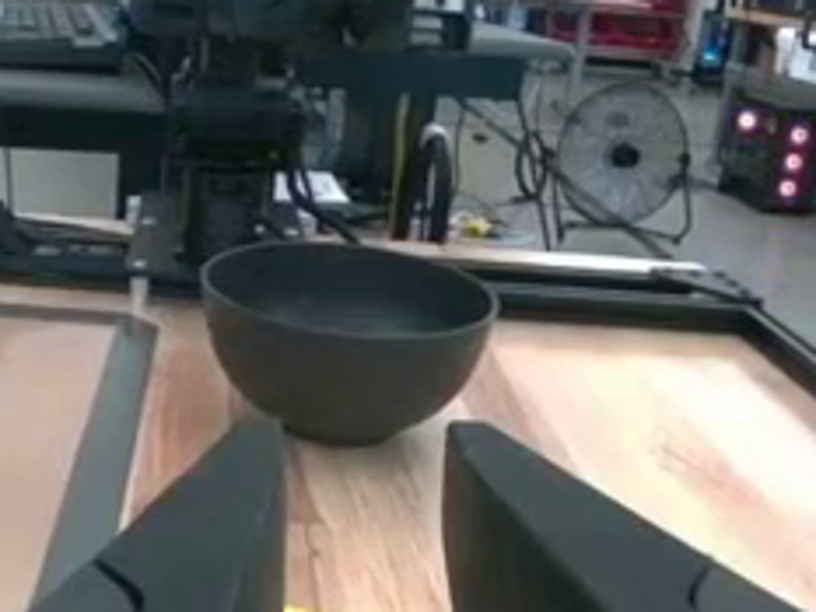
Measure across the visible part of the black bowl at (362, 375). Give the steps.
Real size ~ 13.1 cm
Edges: (210, 335), (483, 354)
Size in pixels = sqrt((483 - 210)**2 + (354 - 335)**2) = 274 px
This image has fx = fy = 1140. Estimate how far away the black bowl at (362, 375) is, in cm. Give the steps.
Distance from the camera = focal length * real size / size in pixels = 1140 * 13.1 / 274 = 54.5 cm
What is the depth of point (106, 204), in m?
1.11
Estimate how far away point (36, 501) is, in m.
0.49
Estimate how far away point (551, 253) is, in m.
0.86
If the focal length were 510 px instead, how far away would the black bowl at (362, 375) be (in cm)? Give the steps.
Distance from the camera = focal length * real size / size in pixels = 510 * 13.1 / 274 = 24.4 cm
